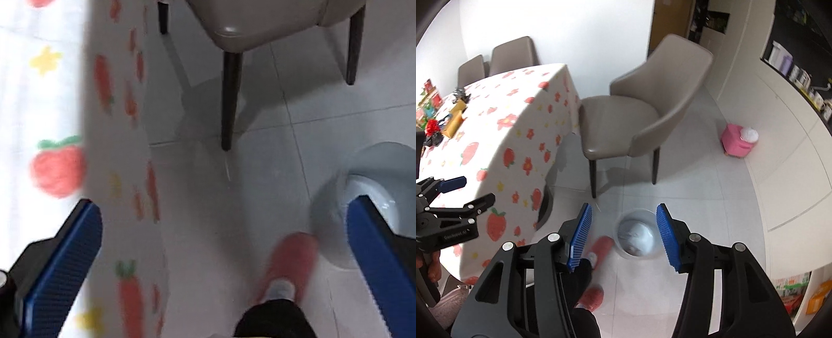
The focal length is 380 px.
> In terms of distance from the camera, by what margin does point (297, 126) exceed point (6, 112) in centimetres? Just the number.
79
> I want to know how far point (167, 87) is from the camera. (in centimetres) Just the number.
106
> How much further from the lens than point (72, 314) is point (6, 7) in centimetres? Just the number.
7
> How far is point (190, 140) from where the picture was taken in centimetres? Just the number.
100
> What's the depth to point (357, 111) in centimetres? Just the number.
100
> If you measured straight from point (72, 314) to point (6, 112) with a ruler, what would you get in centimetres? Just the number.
13
